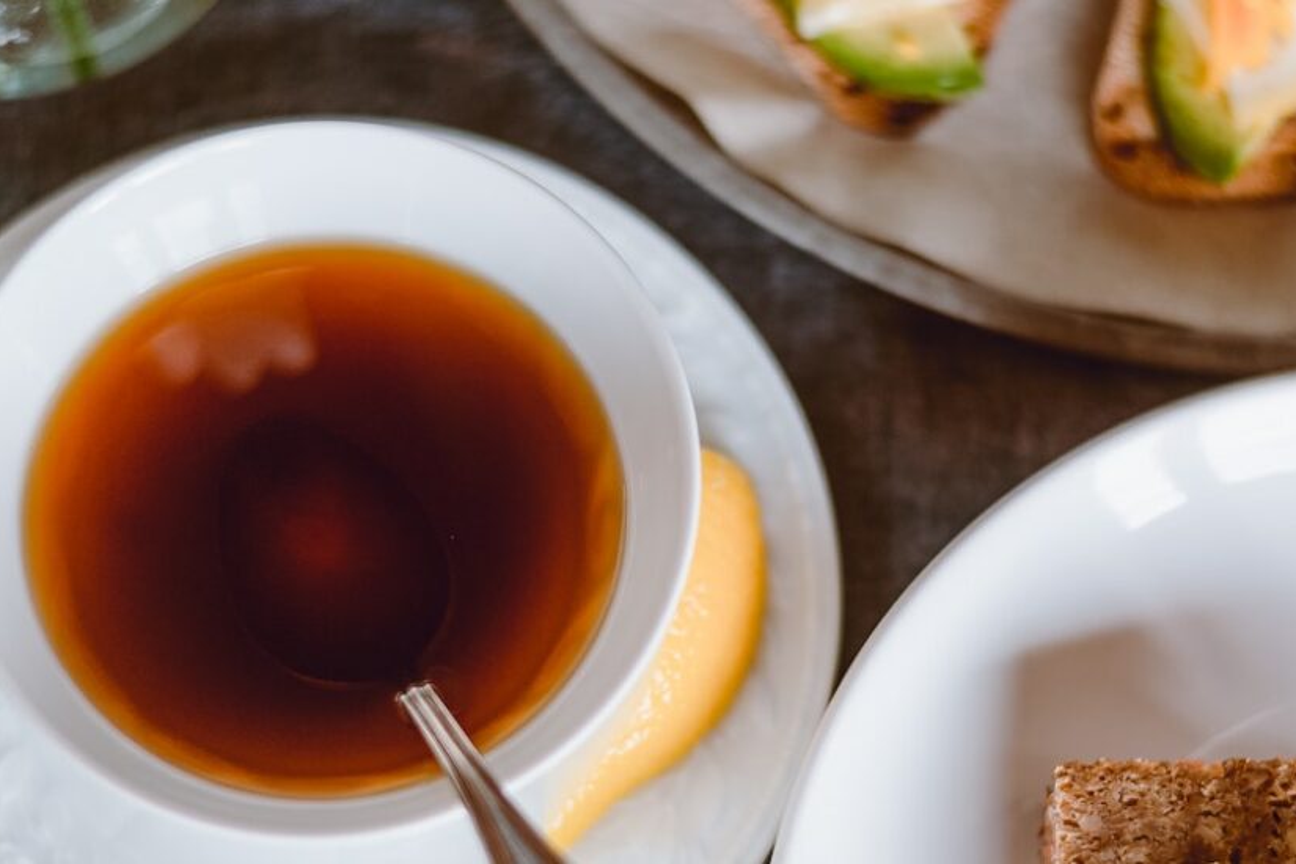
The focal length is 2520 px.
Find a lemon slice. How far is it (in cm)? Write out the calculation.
Pixel: (685, 654)
Opposite edges: (571, 844), (751, 481)
Span in the image = √((751 − 571)² + (844 − 481)²) = 405 px
True span ≈ 5.8 cm
Depth = focal length × true span ÷ span in the image = 2520 × 5.8 ÷ 405 = 36.1 cm
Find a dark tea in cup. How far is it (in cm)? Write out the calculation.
Pixel: (322, 516)
Opposite edges: (30, 582), (615, 450)
Span in the image = √((615 − 30)² + (582 − 450)²) = 600 px
True span ≈ 8.6 cm
Depth = focal length × true span ÷ span in the image = 2520 × 8.6 ÷ 600 = 36.1 cm
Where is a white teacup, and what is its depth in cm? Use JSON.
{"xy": [241, 217], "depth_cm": 35.2}
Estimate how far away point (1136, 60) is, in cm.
42.4
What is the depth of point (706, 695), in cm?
36.3
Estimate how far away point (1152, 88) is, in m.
0.425
